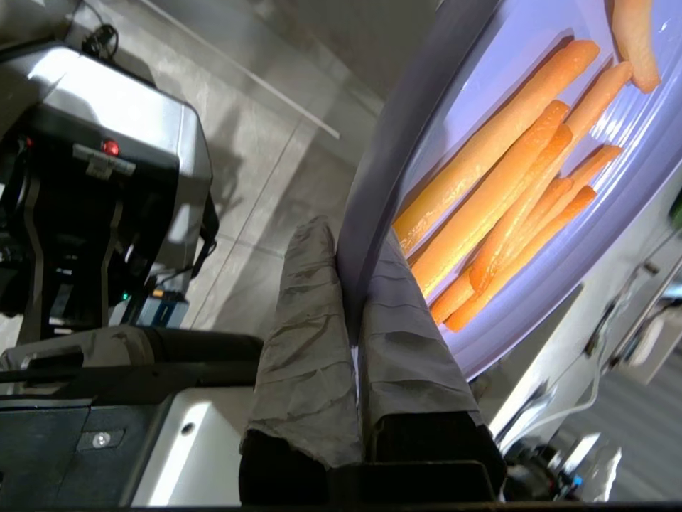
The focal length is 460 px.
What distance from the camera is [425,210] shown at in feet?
0.49

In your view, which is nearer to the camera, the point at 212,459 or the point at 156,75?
the point at 212,459

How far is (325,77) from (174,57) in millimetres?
400

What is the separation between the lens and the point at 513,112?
0.15 m

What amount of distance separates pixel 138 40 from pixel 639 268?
1035mm

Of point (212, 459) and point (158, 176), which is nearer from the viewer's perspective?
point (212, 459)

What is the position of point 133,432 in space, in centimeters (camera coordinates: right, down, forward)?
(-13.1, 11.2, 28.0)

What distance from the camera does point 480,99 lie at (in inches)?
5.56

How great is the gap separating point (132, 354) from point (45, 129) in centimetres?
48.6

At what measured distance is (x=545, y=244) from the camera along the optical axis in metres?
0.22

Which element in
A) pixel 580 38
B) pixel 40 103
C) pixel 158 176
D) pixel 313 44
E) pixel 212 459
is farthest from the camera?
pixel 313 44

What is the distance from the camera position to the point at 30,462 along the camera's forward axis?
236 mm

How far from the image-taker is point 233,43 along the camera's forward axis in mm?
1002

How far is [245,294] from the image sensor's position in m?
1.48

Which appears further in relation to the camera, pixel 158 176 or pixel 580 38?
pixel 158 176

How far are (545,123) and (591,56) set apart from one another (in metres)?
0.02

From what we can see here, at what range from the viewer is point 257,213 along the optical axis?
1350mm

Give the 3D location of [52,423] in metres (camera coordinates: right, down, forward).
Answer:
(-0.158, 0.092, 0.239)

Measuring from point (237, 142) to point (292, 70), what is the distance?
0.732ft

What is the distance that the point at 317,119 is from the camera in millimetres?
1287

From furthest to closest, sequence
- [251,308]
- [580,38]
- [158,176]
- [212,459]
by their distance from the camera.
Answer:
[251,308]
[158,176]
[212,459]
[580,38]

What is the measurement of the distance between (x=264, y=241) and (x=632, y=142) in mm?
1276

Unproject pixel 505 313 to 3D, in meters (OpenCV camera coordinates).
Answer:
(0.077, 0.027, 0.228)
